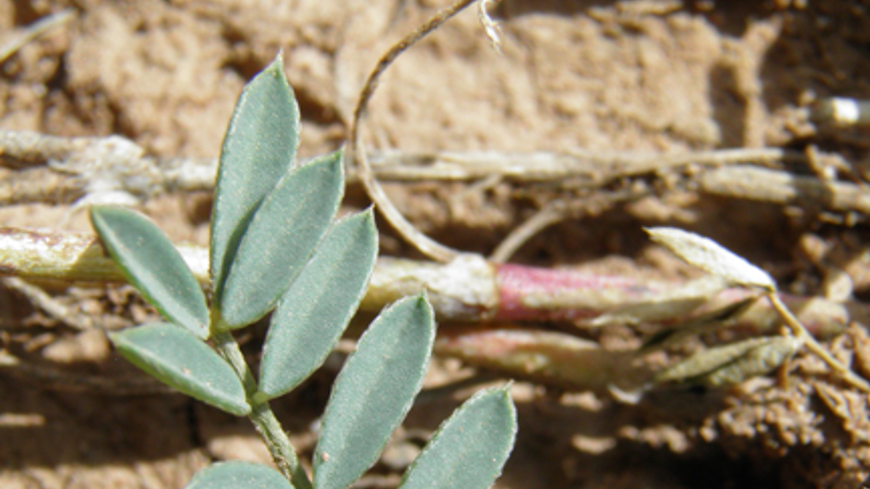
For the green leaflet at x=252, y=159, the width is 3 mm.
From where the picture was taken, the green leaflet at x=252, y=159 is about 57 mm away.
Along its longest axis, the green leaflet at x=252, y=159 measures 11 mm.
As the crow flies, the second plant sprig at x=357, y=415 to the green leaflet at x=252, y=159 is 13 mm.
